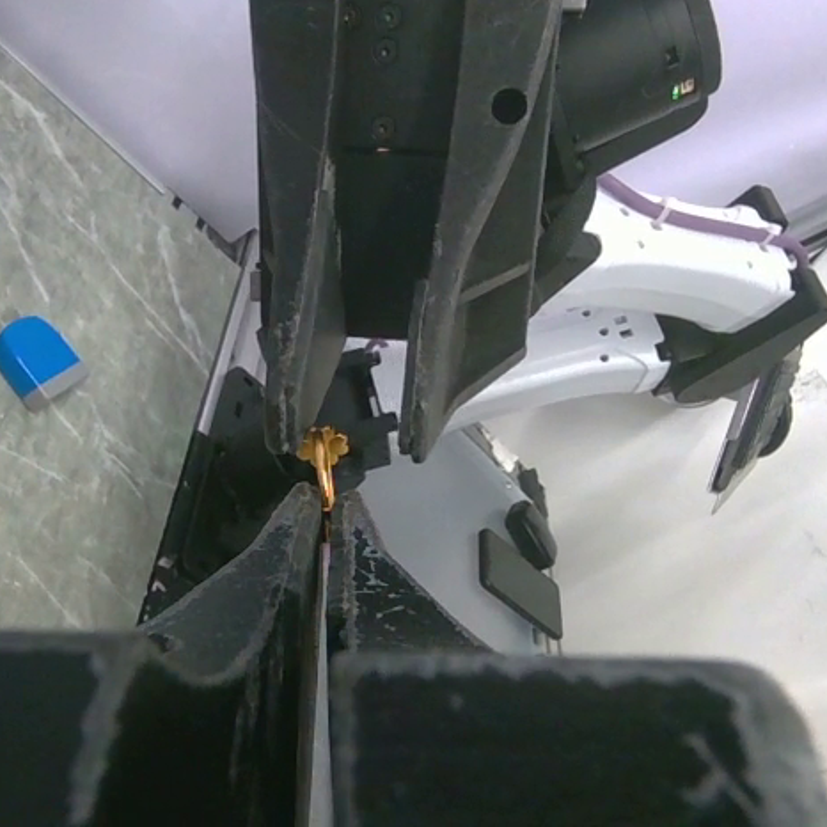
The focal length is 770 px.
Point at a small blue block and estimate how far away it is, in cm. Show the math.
Location: (36, 361)
Edges: (9, 325), (60, 393)
Size in pixels = √((60 − 9)² + (393 − 325)²) = 85 px
True size ≈ 5.1 cm
Depth = focal length × true size ÷ size in pixels = 770 × 5.1 ÷ 85 = 46.2 cm
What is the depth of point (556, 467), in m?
1.148
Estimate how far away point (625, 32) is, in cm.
24.1
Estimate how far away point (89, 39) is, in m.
0.646
